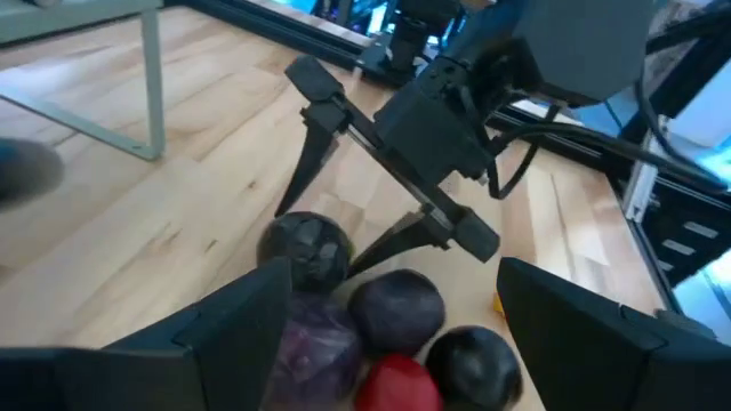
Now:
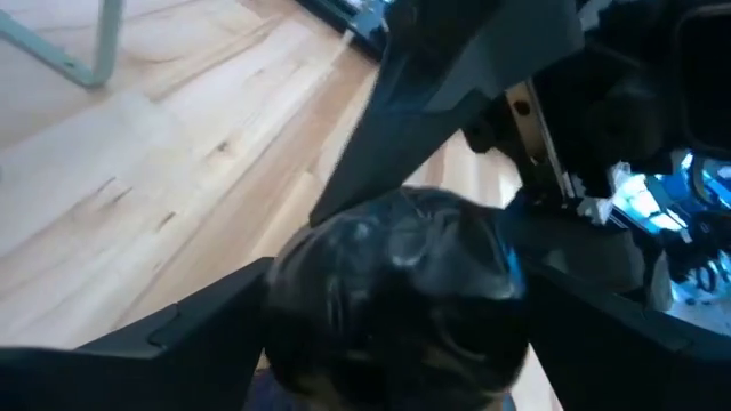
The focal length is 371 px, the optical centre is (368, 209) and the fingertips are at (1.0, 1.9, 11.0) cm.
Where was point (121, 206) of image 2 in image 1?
[178, 240]
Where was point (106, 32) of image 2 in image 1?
[154, 118]
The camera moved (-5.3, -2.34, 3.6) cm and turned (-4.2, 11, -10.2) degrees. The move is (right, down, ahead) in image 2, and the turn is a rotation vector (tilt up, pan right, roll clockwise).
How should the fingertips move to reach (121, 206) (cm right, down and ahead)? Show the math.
Same point in image 1: (178, 240)
Lens distortion: small
Corrected for the turn = (178, 240) rotated by (4.2, -11, 10.2) degrees = (77, 170)
Shift in x = 77 - 121 = -44 px
Pixels from centre = 77 - 368 = -291 px
Depth = (focal length × move right - pixels from centre × move ahead) / shift = (371 × (-5.3) - (-291) × 3.6) / (-44) = (-1966.3 - (-1047.6)) / (-44) = -918.7 / (-44) = 20.9 cm
Right of the camera = (x - centre x) × depth / focal length = (121 - 368) × 20.9 / 371 = -13.9 cm
Down from the camera = (y - centre y) × depth / focal length = (206 - 209) × 20.9 / 371 = -0.2 cm
Offset = (right, down, depth) - fingertips = (-13.9, -0.2, 20.9) - (1.0, 1.9, 11.0) = (-14.9, -2.1, 9.9) cm
Would the fingertips close on that exact spot? no
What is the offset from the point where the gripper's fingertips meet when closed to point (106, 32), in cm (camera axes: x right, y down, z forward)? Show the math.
Same point in image 1: (154, 118)
Lens distortion: small
Corrected for the turn = (154, 118) rotated by (4.2, -11, 10.2) degrees = (65, 23)
Shift in x = 65 - 106 = -41 px
Pixels from centre = 65 - 368 = -303 px
Depth = (focal length × move right - pixels from centre × move ahead) / shift = (371 × (-5.3) - (-303) × 3.6) / (-41) = (-1966.3 - (-1090.8)) / (-41) = -875.5 / (-41) = 21.4 cm
Right of the camera ≈ -15.3 cm
Down from the camera ≈ -10.4 cm
Offset = (right, down, depth) - fingertips = (-15.3, -10.4, 21.4) - (1.0, 1.9, 11.0) = (-16.3, -12.3, 10.4) cm
Would the fingertips close on that exact spot? no
